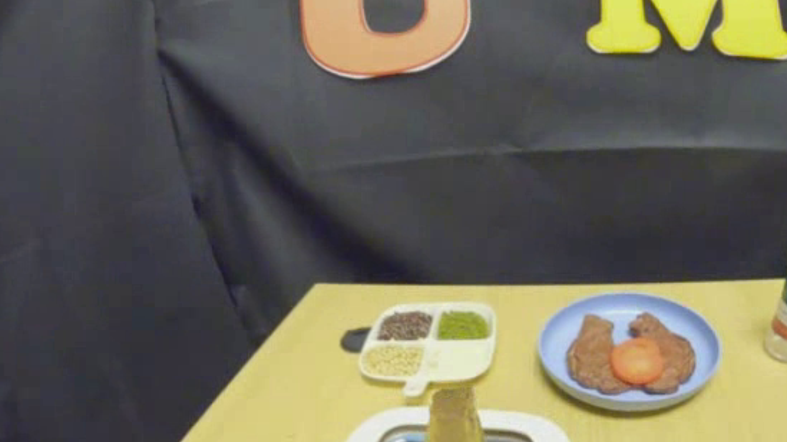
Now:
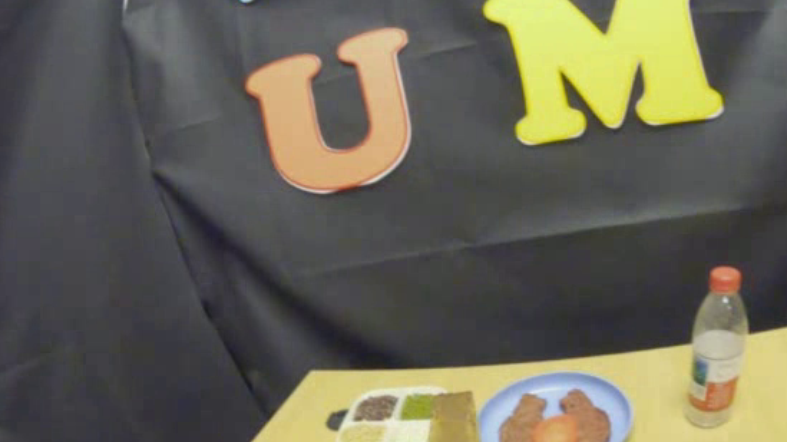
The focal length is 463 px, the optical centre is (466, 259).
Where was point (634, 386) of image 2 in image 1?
[709, 315]
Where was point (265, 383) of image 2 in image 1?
[254, 302]
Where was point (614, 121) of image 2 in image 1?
[689, 43]
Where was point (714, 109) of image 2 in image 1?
[785, 51]
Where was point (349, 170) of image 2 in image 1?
[392, 55]
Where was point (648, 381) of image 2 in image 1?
[719, 311]
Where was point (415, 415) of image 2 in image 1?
[456, 335]
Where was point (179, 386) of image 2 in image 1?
[155, 302]
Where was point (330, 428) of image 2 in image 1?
[348, 349]
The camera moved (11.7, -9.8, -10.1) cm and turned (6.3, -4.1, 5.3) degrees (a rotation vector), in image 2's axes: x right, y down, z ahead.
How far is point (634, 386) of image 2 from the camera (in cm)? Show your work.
Match in image 1: (709, 315)
Lens distortion: too large to triangulate
Estimated depth ≈ 63.6 cm
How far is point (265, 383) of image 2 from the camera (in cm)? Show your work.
Match in image 1: (254, 302)
Lens distortion: too large to triangulate
Estimated depth ≈ 100.2 cm
